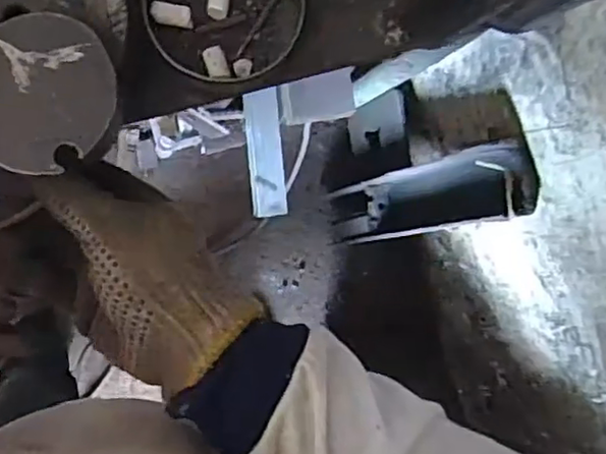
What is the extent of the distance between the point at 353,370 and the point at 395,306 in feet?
3.62

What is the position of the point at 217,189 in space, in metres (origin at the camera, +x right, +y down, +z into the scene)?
(-0.170, -0.073, 1.238)

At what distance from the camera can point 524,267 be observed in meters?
0.99

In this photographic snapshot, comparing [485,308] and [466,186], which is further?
[485,308]

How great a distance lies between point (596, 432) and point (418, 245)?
18.79 inches

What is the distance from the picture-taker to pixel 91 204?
29.6 centimetres

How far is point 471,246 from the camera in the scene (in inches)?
43.59

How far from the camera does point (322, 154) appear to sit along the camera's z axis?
1289 mm

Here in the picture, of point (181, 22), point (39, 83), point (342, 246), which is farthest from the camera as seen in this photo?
point (342, 246)

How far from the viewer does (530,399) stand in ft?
3.58

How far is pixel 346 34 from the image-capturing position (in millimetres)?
383

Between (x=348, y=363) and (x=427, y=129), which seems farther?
(x=427, y=129)

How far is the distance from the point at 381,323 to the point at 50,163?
121.5 centimetres

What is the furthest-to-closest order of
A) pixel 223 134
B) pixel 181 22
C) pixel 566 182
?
pixel 223 134
pixel 566 182
pixel 181 22

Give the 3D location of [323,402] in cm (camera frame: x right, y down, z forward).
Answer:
(0.7, 7.8, 29.8)

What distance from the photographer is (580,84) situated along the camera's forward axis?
79.2cm

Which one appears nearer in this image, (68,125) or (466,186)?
(68,125)

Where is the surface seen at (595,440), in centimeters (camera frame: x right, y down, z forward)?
(36.8, 27.7, 96.8)

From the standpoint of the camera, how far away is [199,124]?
109.4 cm

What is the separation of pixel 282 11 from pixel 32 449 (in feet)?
0.89

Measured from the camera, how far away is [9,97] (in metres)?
0.26

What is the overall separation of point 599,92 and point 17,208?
66.2cm

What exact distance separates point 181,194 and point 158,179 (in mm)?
56
